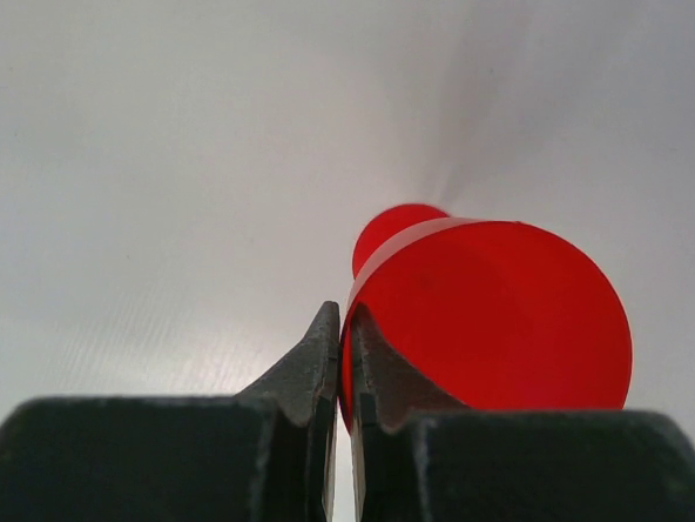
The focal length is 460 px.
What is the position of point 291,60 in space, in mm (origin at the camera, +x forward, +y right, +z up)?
(268, -33, 118)

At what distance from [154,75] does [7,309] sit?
18.2 centimetres

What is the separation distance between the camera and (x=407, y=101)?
27.1 cm

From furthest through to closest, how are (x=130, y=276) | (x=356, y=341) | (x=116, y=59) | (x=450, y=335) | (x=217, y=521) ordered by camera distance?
(x=130, y=276) > (x=116, y=59) > (x=450, y=335) > (x=356, y=341) > (x=217, y=521)

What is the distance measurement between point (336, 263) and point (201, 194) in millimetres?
94

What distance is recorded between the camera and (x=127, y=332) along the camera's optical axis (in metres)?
0.302

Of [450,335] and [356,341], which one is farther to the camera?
[450,335]

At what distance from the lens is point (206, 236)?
0.289m

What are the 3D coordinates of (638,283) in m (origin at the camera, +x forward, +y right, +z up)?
(0.290, 0.186, -0.015)

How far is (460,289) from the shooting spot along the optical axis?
150 mm

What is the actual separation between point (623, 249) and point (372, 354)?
0.253 meters

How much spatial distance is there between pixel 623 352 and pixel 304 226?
0.193m

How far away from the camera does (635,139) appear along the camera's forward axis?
0.896 ft

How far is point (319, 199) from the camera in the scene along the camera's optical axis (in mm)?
283

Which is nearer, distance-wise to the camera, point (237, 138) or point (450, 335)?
point (450, 335)

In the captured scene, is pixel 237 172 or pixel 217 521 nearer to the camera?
pixel 217 521

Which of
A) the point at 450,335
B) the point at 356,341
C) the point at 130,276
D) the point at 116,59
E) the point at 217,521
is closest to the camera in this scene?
the point at 217,521

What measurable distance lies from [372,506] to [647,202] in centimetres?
29.3

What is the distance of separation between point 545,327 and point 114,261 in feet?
0.853

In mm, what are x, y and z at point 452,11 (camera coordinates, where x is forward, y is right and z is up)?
(262, 61, 144)

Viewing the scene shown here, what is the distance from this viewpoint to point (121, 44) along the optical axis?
0.268 m

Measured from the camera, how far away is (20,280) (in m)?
0.297

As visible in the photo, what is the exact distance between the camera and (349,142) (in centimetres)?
27.6
